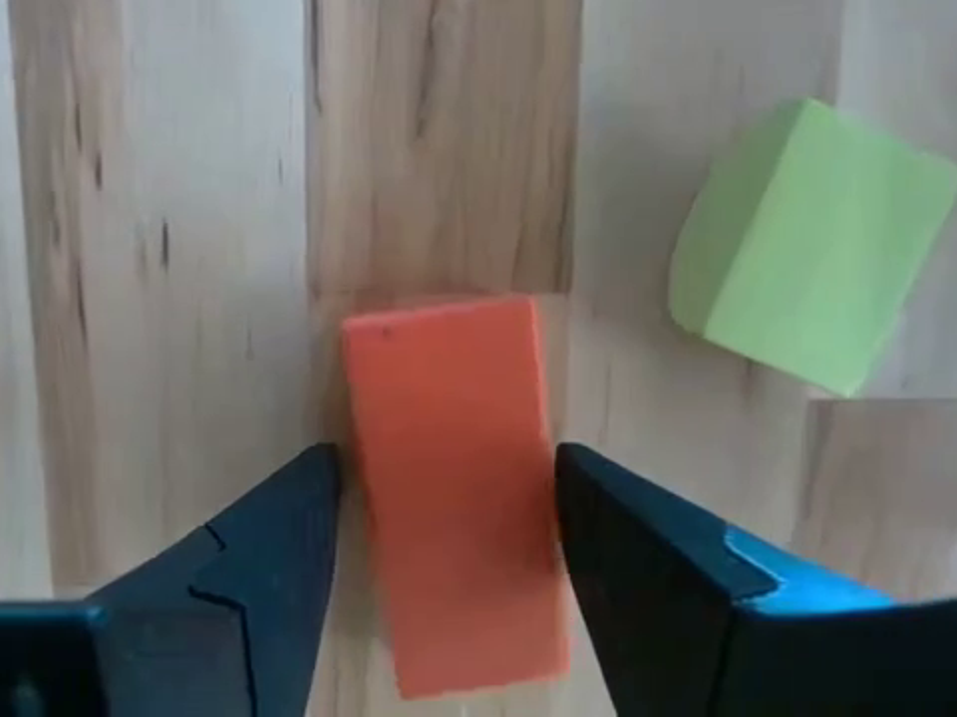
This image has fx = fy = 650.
Give your best guess for how wide the small green block located at (824, 202) is.
(A) 32 mm (B) 15 mm (C) 69 mm (D) 147 mm
Answer: A
Estimate the distance from the camera to the small green block located at (824, 202).
(A) 91 mm (B) 176 mm (C) 47 mm
Answer: A
What distance separates the orange-red block located at (443, 361) from the small green block located at (824, 202)?
(A) 32 mm (B) 59 mm
Answer: B
